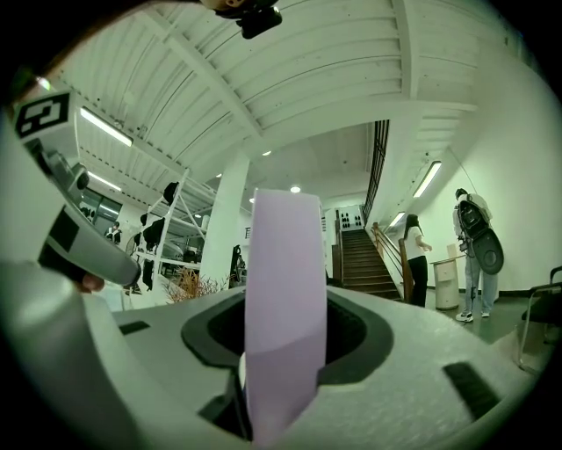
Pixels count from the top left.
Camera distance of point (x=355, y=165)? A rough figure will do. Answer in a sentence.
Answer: That's 19 ft.
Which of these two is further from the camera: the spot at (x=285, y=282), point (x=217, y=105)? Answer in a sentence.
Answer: It would be point (x=217, y=105).
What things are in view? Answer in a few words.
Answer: Pale purple object, gripper, staircase, people, white rack, ceiling lights
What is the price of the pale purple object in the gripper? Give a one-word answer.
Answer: Unknown
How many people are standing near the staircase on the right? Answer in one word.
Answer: Two
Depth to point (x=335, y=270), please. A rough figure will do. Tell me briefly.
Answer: Roughly 8 ft from the viewpoint.
